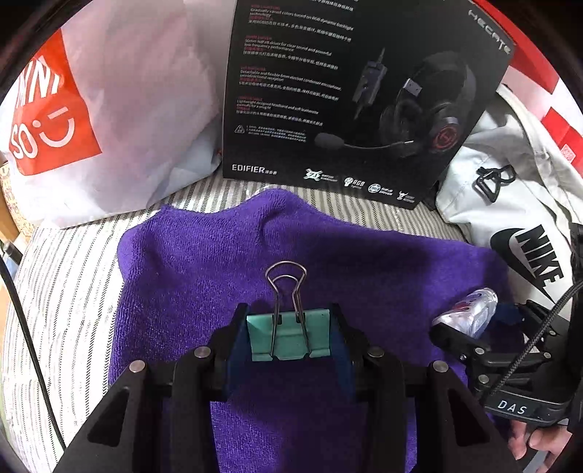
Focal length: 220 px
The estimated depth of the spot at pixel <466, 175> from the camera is 6.6 in.
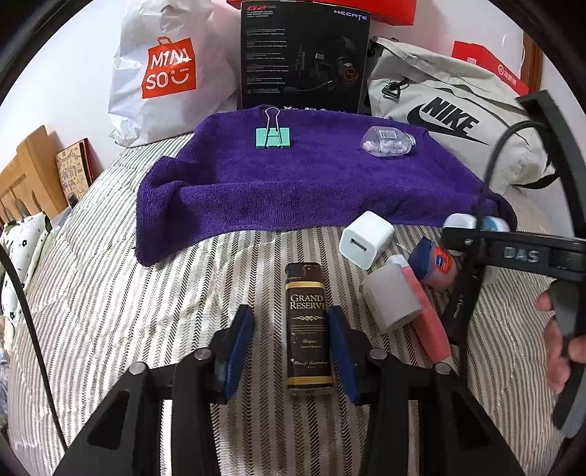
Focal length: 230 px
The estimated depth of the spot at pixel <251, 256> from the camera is 6.0 in.
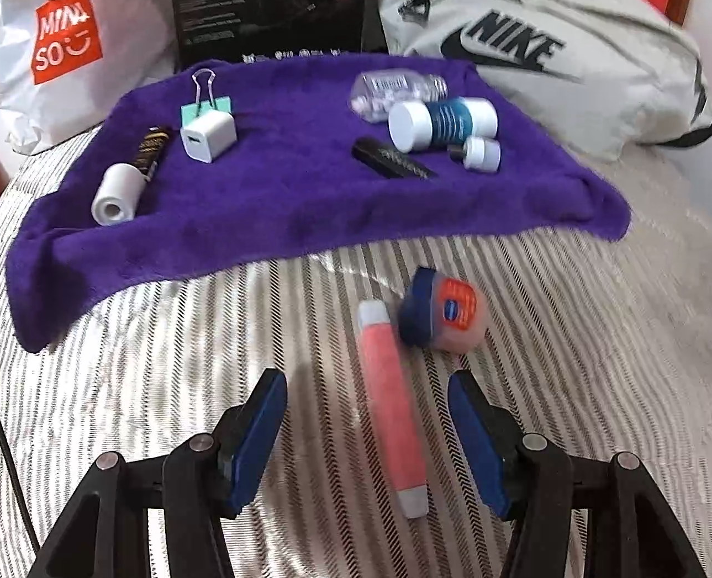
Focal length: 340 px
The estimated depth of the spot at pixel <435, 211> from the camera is 6.3 in.
